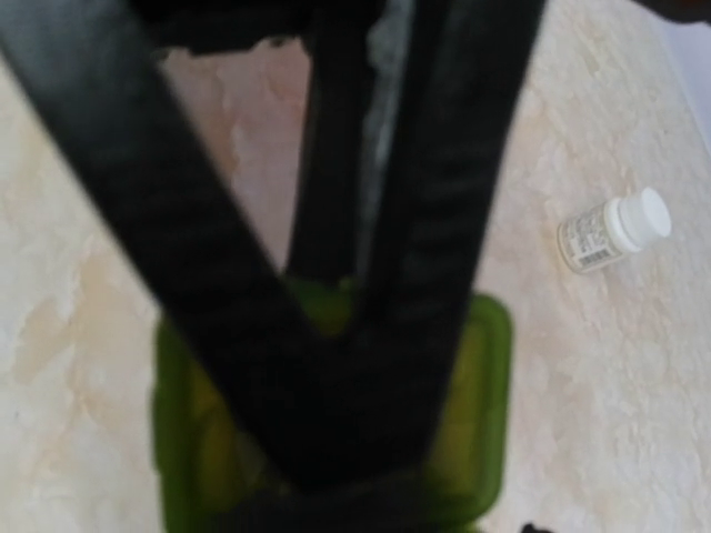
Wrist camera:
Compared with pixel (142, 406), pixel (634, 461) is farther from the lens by 0.13 m.
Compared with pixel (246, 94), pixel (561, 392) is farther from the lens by 0.05 m.
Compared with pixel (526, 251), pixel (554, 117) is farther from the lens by 0.06 m.
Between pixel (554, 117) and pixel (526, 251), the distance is 0.12 m.
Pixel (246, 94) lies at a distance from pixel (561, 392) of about 0.22 m.
